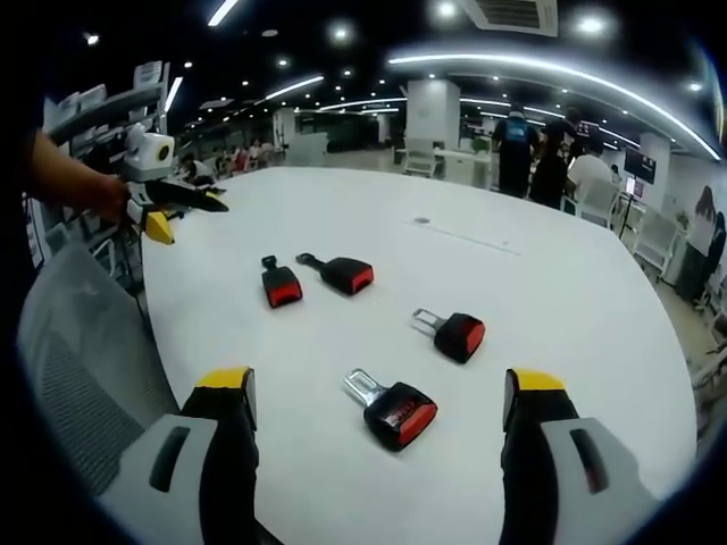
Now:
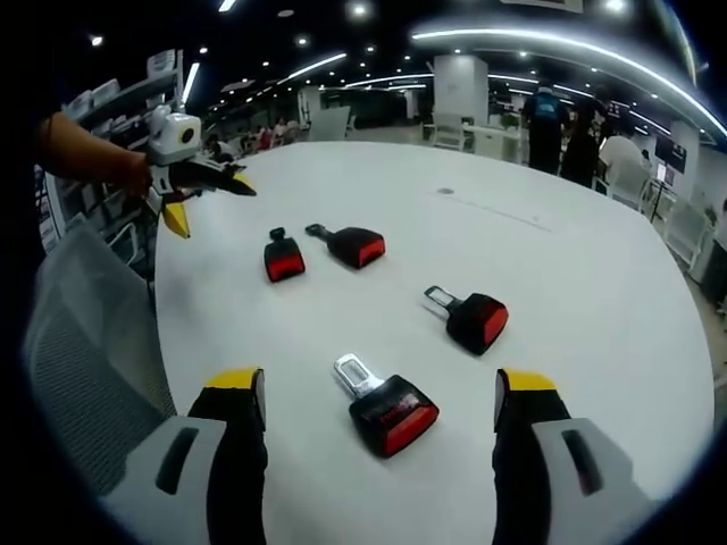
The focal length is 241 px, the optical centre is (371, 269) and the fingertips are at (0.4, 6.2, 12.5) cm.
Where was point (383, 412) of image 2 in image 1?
[394, 412]
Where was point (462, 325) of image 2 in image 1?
[448, 340]
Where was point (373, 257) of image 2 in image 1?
[363, 284]
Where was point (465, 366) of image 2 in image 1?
[451, 373]
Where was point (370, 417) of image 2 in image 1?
[383, 418]
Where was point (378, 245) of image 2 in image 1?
[368, 274]
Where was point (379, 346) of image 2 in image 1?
[379, 361]
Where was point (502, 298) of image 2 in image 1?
[478, 316]
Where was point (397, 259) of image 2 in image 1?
[384, 285]
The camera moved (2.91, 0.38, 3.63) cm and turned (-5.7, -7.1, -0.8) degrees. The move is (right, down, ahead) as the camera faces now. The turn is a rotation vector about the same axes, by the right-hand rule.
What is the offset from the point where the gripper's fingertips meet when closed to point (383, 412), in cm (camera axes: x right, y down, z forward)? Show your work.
In image 1: (394, 412)
Lens distortion: large, but it has little effect on this depth
Without the rotation = (394, 412) rotated by (5.7, 7.1, 0.8) degrees = (421, 384)
Shift in x = 421 − 383 = 38 px
Pixels from centre = 421 − 371 = 50 px
Depth = (focal length × move right − pixels from centre × move ahead) / shift = (241 × 2.91 − 50 × 3.63) / 38 = (701.31 − 181.5) / 38 = 519.81 / 38 = 13.7 cm
Right of the camera ≈ 0.8 cm
Down from the camera ≈ 9.4 cm
Offset = (right, down, depth) − fingertips = (0.8, 9.4, 13.7) − (0.4, 6.2, 12.5) = (0.4, 3.2, 1.2) cm
Between the fingers? no
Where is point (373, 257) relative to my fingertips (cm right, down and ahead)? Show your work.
In image 1: (363, 284)
Lens distortion: small
Without the rotation = (363, 284) rotated by (5.7, 7.1, 0.8) degrees = (393, 260)
Shift in x = 393 − 373 = 20 px
Pixels from centre = 393 − 371 = 22 px
Depth = (focal length × move right − pixels from centre × move ahead) / shift = (241 × 2.91 − 22 × 3.63) / 20 = (701.31 − 79.86) / 20 = 621.45 / 20 = 31.1 cm
Right of the camera = (x − centre x) × depth / focal length = (373 − 371) × 31.1 / 241 = 0.3 cm
Down from the camera = (y − centre y) × depth / focal length = (257 − 269) × 31.1 / 241 = -1.5 cm
Offset = (right, down, depth) − fingertips = (0.3, -1.5, 31.1) − (0.4, 6.2, 12.5) = (-0.1, -7.7, 18.6) cm
Between the fingers? no
